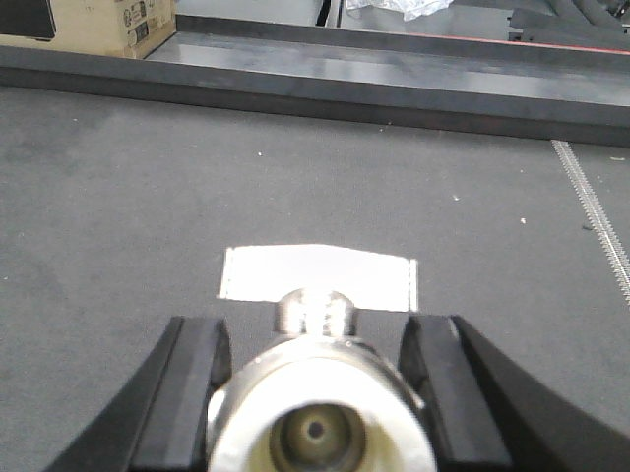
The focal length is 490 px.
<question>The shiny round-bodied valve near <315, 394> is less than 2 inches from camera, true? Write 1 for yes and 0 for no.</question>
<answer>0</answer>
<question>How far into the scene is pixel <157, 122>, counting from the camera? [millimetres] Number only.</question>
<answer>816</answer>
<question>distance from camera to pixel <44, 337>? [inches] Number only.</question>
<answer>20.2</answer>
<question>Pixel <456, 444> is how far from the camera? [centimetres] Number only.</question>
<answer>7.5</answer>
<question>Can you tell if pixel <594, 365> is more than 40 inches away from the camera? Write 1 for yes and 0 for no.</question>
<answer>0</answer>
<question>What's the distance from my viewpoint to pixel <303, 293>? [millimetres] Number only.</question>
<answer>122</answer>
